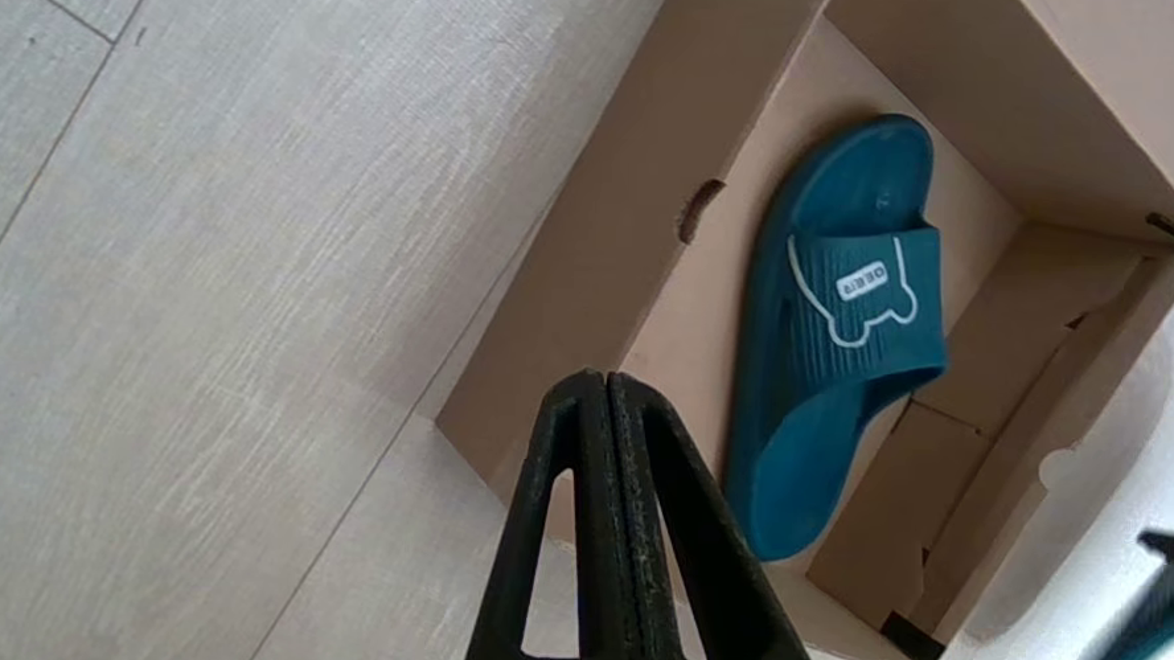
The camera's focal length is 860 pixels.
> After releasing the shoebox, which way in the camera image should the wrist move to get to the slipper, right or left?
left
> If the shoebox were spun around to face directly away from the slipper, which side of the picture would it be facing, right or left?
right
